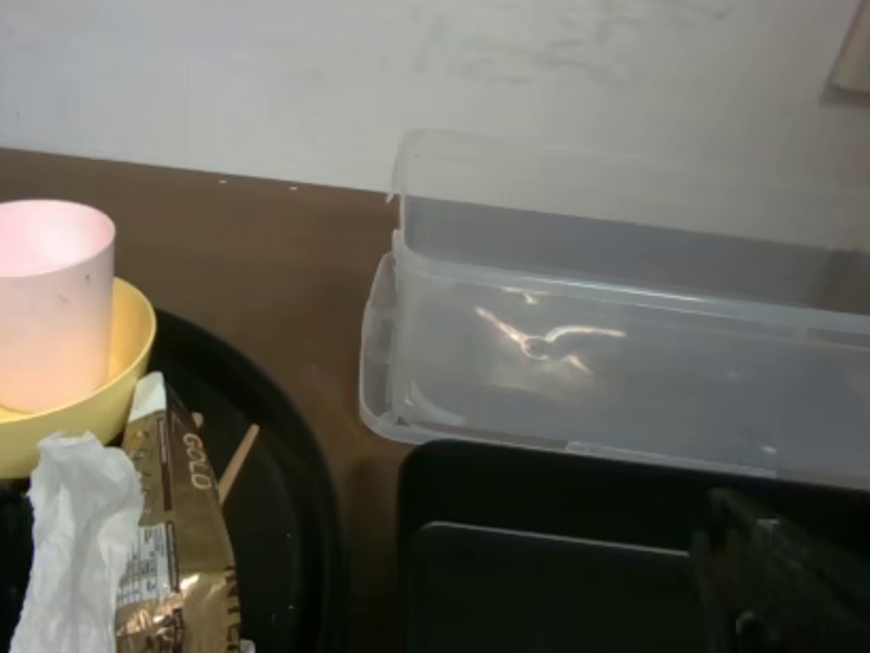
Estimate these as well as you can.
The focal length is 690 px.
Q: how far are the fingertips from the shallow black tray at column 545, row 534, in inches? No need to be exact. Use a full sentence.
The distance separating the shallow black tray at column 545, row 534 from the fingertips is 9 inches.
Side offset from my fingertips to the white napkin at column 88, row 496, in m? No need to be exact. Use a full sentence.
The horizontal offset in the image from the tool tip to the white napkin at column 88, row 496 is 0.09 metres to the left.
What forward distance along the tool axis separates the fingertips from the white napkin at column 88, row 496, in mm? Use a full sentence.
Looking down the gripper's axis, the fingertips are behind the white napkin at column 88, row 496 by 97 millimetres.
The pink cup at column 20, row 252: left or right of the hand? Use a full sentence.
To line up with the pink cup at column 20, row 252, the gripper must shift left.
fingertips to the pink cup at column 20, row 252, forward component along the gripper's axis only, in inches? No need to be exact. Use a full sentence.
Only counting the approach direction, the pink cup at column 20, row 252 is forward of the fingertip plane by 9 inches.
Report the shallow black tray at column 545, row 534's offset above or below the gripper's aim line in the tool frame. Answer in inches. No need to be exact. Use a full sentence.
The gripper's vertical error to the shallow black tray at column 545, row 534, expressed in its own frame, is 6 inches down.
